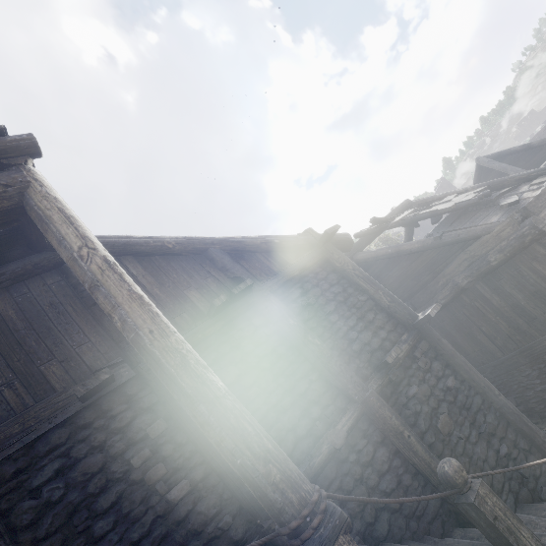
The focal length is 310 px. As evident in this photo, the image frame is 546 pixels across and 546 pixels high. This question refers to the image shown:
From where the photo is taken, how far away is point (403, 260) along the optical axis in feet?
33.7

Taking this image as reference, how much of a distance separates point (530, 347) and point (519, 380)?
1224mm

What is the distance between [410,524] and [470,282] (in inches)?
254

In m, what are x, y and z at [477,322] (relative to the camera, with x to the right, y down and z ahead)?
(6.11, 1.48, 9.11)

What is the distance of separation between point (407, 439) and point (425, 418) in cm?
73

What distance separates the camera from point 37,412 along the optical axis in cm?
437

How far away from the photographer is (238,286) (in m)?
6.01

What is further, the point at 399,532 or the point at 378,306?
the point at 378,306

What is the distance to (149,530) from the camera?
3.98 metres

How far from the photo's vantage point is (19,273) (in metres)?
5.38

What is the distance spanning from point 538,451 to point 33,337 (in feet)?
31.5

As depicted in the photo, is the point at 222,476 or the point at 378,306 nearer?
the point at 222,476

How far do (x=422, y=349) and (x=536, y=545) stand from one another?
3.92 meters

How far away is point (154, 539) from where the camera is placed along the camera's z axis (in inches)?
155

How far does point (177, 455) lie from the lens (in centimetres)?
455

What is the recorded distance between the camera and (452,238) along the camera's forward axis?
28.9ft

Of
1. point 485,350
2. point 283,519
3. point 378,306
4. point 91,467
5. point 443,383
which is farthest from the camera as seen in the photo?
point 485,350

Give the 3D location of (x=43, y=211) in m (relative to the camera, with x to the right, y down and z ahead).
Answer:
(-2.64, -0.71, 3.77)

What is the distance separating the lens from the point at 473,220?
348 inches

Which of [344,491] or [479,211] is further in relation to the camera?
[479,211]

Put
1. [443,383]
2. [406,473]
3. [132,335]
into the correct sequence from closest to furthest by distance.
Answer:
[132,335] → [406,473] → [443,383]

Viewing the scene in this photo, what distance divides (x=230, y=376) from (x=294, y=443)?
4.91 ft

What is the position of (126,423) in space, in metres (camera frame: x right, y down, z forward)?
(-2.11, 2.19, 4.61)
